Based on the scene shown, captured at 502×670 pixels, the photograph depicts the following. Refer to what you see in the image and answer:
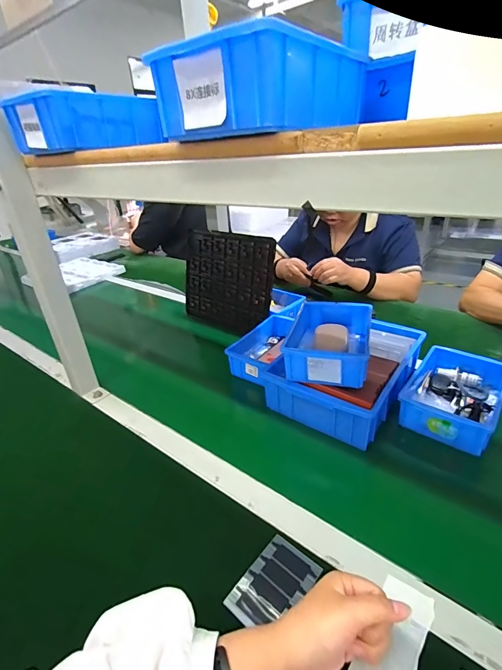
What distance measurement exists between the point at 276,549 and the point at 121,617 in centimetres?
17.7

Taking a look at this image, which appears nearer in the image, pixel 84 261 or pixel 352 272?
pixel 352 272

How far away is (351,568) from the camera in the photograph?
392 millimetres

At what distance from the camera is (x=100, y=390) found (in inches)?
28.18

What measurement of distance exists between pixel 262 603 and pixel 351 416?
0.898 feet

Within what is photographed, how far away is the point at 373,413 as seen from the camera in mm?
507

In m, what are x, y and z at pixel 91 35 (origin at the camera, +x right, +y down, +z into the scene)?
(-0.477, -0.893, 1.032)

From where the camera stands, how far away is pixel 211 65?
10.28 inches

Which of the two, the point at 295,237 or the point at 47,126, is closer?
the point at 47,126

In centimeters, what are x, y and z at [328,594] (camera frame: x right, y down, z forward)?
(6.8, 22.9, 30.5)

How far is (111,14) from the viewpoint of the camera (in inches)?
38.23

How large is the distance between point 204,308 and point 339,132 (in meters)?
0.767

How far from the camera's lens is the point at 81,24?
39.63 inches

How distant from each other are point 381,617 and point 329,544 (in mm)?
136

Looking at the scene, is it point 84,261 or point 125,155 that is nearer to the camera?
point 125,155

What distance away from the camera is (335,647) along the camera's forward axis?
11.02 inches

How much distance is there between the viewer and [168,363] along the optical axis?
43.05 inches

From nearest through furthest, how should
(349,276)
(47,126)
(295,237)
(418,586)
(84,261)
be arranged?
(418,586) → (47,126) → (349,276) → (295,237) → (84,261)

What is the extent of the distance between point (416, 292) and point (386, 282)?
120mm

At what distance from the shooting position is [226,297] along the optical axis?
923 mm

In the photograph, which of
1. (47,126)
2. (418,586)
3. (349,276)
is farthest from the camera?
(349,276)

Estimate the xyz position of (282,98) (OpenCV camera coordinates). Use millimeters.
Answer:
(24, -178, 260)

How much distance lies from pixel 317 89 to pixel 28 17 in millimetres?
1499
